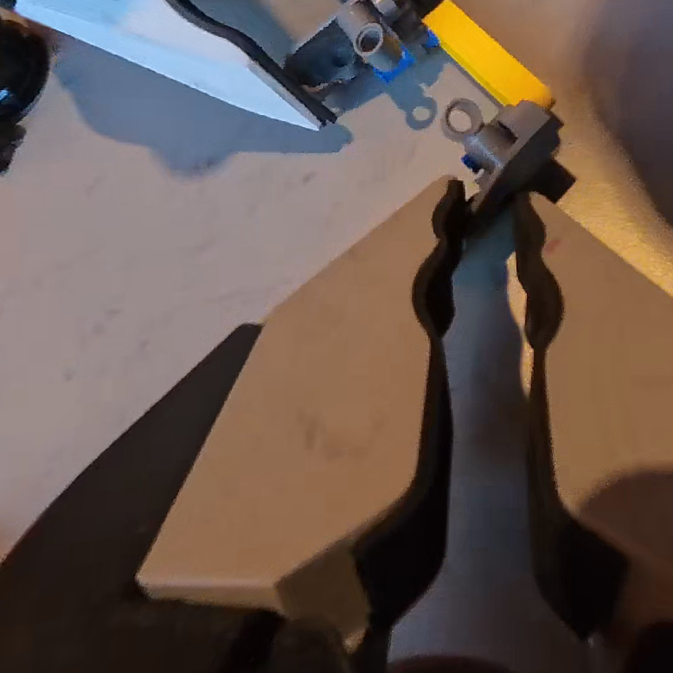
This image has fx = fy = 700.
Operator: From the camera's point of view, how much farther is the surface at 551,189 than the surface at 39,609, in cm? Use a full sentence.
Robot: The distance from the camera to the surface at 551,189 exceeds that to the surface at 39,609 by 7.4 centimeters.
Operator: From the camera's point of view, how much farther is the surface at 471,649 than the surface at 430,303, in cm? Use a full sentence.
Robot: The distance from the camera to the surface at 471,649 exceeds that to the surface at 430,303 by 3.8 centimeters.
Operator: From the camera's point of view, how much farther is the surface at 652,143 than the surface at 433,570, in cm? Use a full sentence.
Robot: The distance from the camera to the surface at 652,143 exceeds that to the surface at 433,570 by 5.7 centimeters.
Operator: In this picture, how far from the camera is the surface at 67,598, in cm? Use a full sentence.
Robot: From the lens, the surface at 67,598 is about 7.3 centimeters away.
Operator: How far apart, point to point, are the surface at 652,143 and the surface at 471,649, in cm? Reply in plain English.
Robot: Straight-line distance, the surface at 652,143 to the surface at 471,649: 11.1 centimeters.
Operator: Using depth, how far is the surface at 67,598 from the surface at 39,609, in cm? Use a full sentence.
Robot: From the surface at 67,598 to the surface at 39,609 it is 0.2 centimeters.
